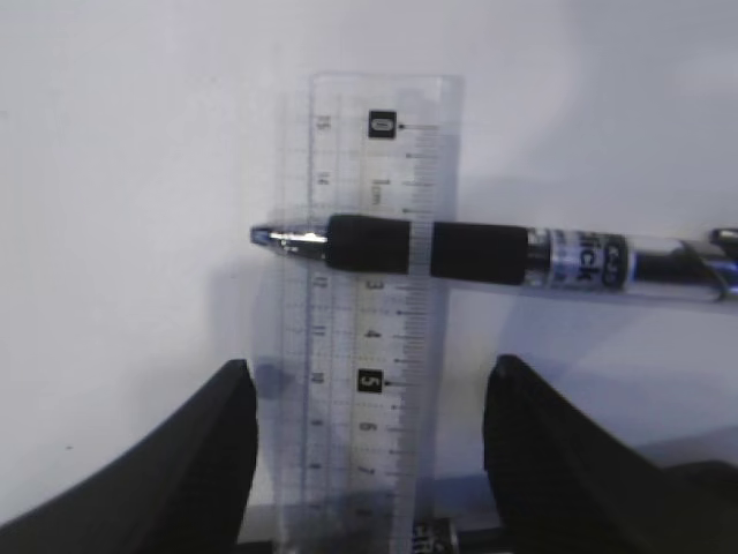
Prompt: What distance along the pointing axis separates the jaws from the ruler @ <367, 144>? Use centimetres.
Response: 1.4 cm or so.

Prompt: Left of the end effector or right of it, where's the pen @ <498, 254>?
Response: My answer: right.

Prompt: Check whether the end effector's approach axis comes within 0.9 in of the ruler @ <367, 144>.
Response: nope

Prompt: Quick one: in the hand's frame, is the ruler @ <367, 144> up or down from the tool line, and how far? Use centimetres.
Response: Go 4.6 cm up.

